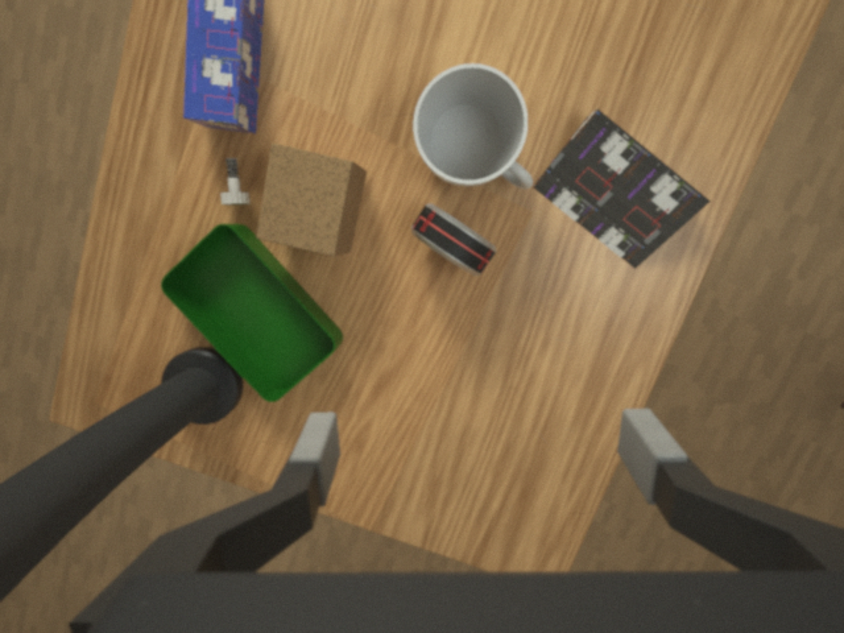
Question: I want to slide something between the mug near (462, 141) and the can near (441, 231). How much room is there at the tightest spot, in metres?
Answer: about 0.025 m

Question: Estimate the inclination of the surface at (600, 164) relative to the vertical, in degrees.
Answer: about 67 deg

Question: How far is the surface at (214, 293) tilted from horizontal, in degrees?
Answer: about 0 deg

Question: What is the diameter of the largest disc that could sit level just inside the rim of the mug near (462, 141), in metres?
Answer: about 0.093 m

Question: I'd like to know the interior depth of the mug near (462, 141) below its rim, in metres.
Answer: about 0.088 m

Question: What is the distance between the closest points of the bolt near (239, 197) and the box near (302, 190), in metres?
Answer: about 0.038 m

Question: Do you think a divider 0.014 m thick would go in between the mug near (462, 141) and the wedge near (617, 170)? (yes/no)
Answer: yes

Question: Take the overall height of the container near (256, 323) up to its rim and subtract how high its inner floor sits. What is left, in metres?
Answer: about 0.038 m

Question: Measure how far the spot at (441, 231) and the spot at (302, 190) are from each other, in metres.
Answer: about 0.134 m

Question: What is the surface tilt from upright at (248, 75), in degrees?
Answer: about 0 deg

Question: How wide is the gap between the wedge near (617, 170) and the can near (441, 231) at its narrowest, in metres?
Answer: about 0.076 m

